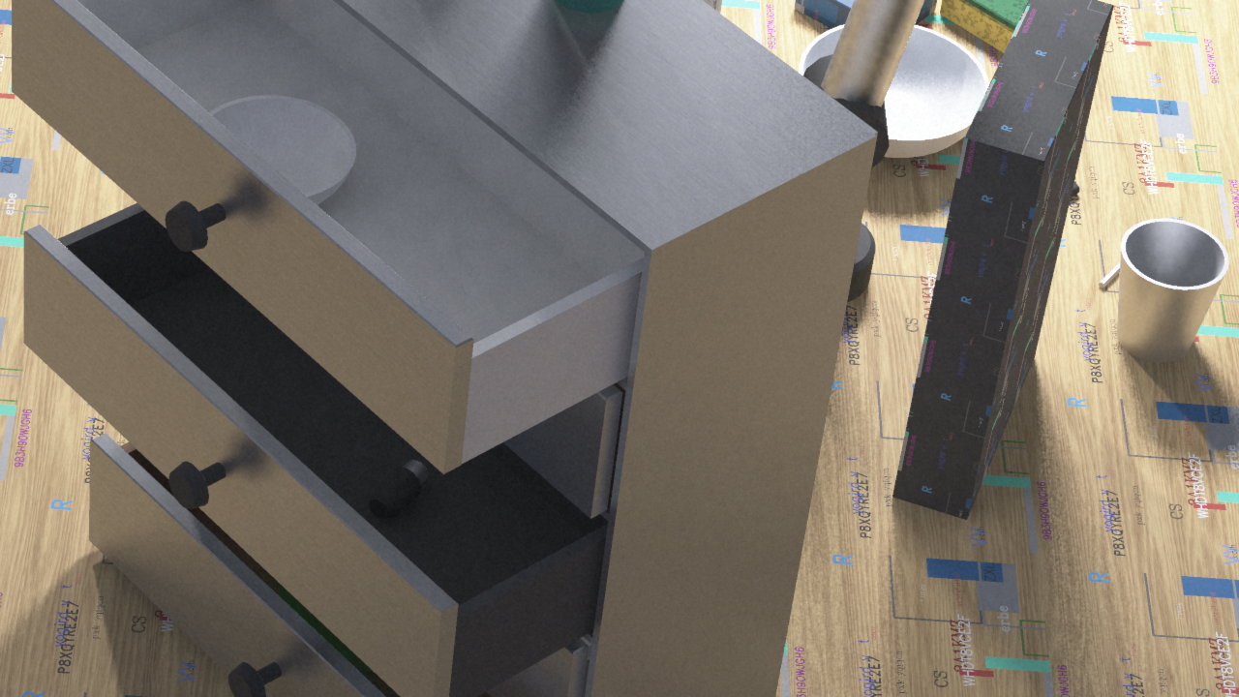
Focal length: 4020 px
Q: For this image, determine the depth of the spot at (888, 153). (in meters) Tell me briefly.
A: Roughly 2.93 m.
Q: For this image, determine the depth of the box near (1000, 251). (in meters) Tell me briefly.
A: Roughly 2.53 m.
Q: For this image, determine the depth of the cup near (1166, 287). (in meters) Tell me briefly.
A: Roughly 2.76 m.
Q: For this image, determine the depth of the spot at (980, 384). (in meters) Tell me briefly.
A: Roughly 2.61 m.
Q: For this image, determine the depth of the spot at (579, 231). (in meters) Tell me briefly.
A: Roughly 2.21 m.
